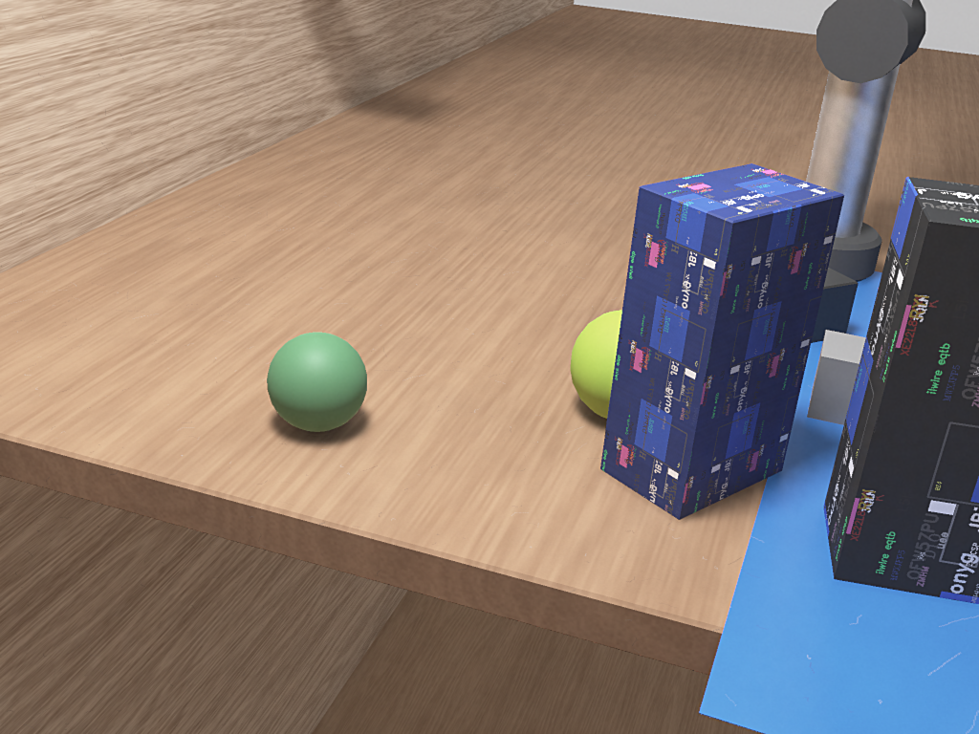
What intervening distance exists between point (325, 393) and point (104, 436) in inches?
5.11

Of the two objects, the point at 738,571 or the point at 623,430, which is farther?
the point at 623,430

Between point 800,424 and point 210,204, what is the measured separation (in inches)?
22.17

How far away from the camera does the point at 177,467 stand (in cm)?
59.5

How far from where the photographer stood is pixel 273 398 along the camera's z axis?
24.32 inches

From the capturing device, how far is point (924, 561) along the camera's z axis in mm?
532

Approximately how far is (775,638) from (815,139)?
1.719ft

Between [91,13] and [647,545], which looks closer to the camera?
[647,545]

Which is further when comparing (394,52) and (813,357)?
(394,52)

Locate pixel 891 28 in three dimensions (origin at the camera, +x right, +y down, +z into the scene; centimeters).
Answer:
(30.1, -25.4, 81.9)

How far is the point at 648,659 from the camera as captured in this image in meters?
1.849

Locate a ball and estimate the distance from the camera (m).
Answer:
[316, 381], 0.605 m

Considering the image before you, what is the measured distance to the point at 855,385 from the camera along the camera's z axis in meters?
0.566

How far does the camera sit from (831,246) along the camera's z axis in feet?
1.876

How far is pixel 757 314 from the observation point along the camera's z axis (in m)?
0.552

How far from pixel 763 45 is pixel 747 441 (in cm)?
150.7

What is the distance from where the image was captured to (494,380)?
0.713 m

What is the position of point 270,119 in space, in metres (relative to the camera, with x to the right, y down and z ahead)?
(-0.229, -0.259, 1.143)
